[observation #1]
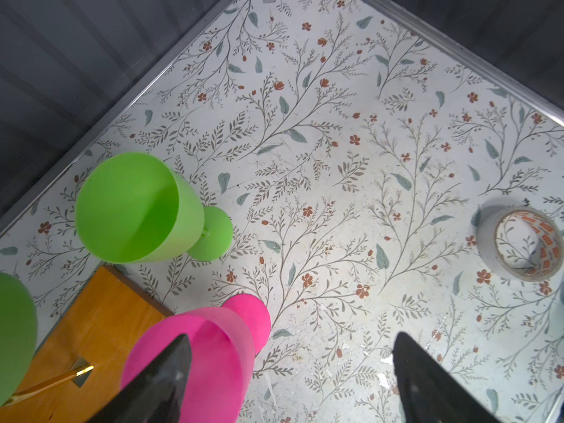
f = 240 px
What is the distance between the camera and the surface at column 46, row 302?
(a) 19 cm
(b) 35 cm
(b) 35 cm

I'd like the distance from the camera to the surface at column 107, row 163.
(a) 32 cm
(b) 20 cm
(b) 20 cm

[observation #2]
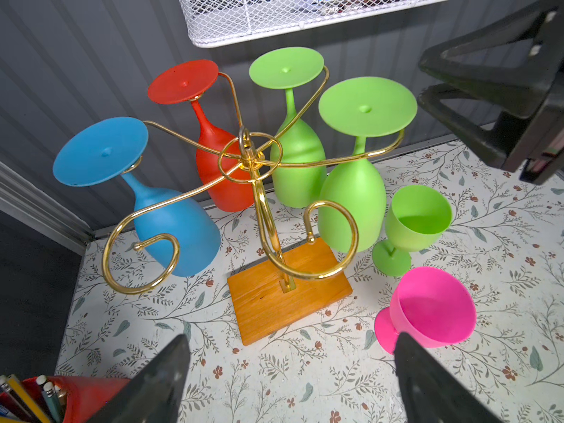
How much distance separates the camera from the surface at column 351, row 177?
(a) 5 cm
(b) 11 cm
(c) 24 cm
(c) 24 cm

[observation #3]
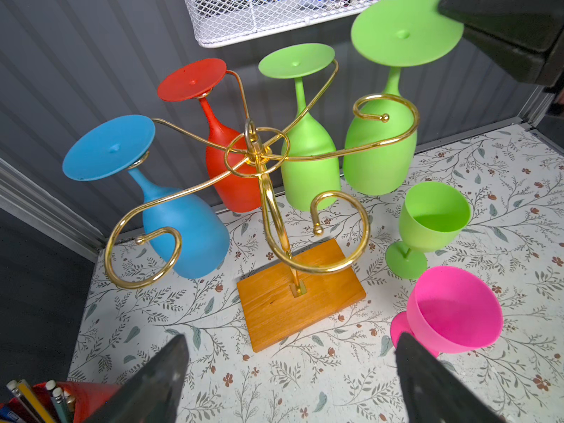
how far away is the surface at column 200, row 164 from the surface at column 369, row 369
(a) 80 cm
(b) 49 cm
(b) 49 cm

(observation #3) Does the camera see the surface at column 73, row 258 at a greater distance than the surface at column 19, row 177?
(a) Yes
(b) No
(a) Yes

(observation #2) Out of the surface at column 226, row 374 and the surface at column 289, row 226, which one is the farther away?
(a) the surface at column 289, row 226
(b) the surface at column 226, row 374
(a) the surface at column 289, row 226

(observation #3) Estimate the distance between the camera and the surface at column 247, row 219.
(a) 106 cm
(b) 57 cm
(b) 57 cm

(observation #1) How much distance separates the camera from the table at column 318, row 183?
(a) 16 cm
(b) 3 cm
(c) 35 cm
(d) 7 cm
(c) 35 cm

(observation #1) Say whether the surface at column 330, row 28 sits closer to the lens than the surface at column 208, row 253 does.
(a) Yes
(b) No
(b) No

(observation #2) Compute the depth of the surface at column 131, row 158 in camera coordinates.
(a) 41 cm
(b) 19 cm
(b) 19 cm

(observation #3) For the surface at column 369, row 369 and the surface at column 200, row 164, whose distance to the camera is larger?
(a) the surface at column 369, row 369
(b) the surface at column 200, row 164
(b) the surface at column 200, row 164

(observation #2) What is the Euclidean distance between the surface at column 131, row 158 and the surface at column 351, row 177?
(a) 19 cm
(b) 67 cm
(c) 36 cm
(a) 19 cm

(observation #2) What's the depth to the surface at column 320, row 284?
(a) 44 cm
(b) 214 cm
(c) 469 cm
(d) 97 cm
(a) 44 cm

